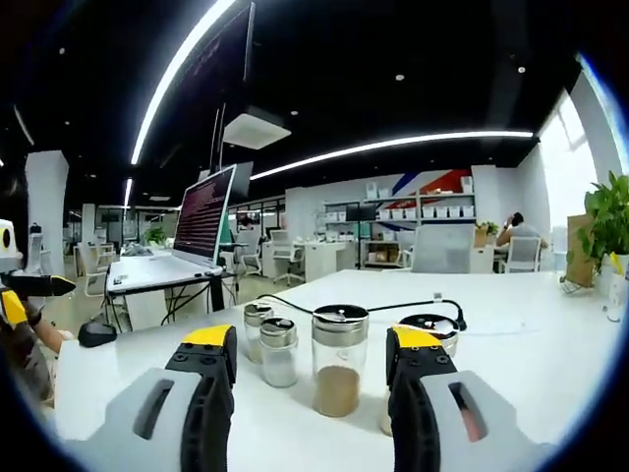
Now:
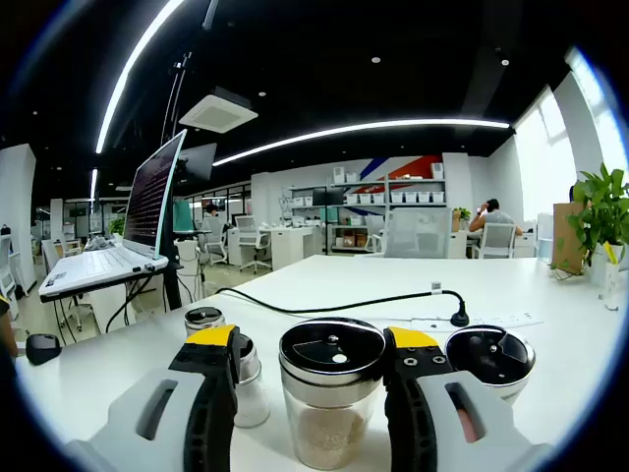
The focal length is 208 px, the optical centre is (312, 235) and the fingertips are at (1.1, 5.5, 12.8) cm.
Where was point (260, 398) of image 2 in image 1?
[294, 365]
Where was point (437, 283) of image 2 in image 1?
[439, 293]
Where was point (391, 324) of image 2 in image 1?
[397, 325]
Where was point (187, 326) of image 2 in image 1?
[247, 316]
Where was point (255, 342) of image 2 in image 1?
[295, 324]
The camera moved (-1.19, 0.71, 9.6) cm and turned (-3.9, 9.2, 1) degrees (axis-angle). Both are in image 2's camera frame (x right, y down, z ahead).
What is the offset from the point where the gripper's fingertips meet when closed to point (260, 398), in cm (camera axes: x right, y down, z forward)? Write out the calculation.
Same point in image 1: (294, 365)
Lens distortion: too large to triangulate
Depth: about 13.3 cm
Right of the camera: about -4.4 cm
Down from the camera: about 14.0 cm
Offset = (right, down, depth) - fingertips = (-4.4, 14.0, 13.3) - (1.1, 5.5, 12.8) = (-5.5, 8.5, 0.5) cm
Would closing now pinch that exact spot? no
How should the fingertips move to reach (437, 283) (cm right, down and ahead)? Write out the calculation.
Same point in image 1: (439, 293)
Lens distortion: too large to triangulate
Depth: about 29.1 cm
Right of the camera: about 20.6 cm
Down from the camera: about 7.9 cm
Offset = (right, down, depth) - fingertips = (20.6, 7.9, 29.1) - (1.1, 5.5, 12.8) = (19.5, 2.4, 16.3) cm
Would closing now pinch that exact spot? no
